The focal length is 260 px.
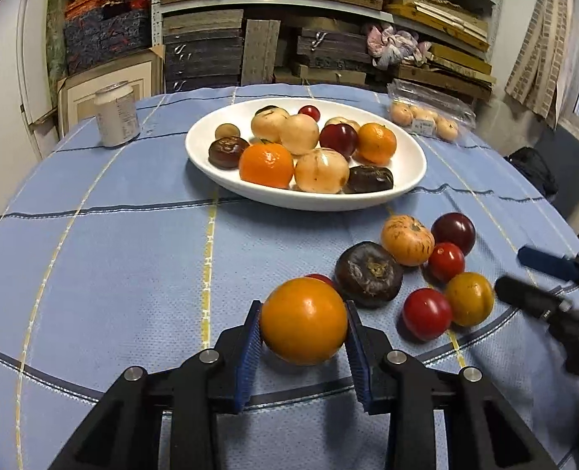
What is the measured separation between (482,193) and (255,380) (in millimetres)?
349

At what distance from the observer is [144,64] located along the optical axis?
87.0cm

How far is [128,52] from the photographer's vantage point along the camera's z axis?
0.878 metres

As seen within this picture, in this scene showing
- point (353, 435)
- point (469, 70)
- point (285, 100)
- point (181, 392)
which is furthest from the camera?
point (469, 70)

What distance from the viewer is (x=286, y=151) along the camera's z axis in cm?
20.6

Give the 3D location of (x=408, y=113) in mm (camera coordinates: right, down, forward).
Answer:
(213, -222, 398)

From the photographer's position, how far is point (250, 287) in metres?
0.164

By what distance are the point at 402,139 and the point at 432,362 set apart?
25.8 cm

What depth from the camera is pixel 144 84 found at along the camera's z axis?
0.926 m

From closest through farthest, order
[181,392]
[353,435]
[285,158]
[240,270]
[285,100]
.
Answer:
[181,392] < [353,435] < [240,270] < [285,158] < [285,100]

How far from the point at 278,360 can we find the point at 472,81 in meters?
1.743

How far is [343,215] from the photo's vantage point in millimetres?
219

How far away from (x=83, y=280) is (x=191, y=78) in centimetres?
127.3

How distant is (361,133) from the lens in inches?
10.11

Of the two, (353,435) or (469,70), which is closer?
(353,435)

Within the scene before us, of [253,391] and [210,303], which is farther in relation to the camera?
[210,303]

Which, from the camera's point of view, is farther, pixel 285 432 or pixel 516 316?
pixel 516 316

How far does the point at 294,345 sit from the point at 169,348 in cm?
8.7

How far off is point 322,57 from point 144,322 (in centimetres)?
134.4

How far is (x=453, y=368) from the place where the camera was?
12.6 cm

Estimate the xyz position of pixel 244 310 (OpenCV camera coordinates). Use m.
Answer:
(-0.028, 0.046, 0.153)

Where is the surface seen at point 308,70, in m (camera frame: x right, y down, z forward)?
(0.084, -0.824, 1.107)

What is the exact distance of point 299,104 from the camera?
1.145ft
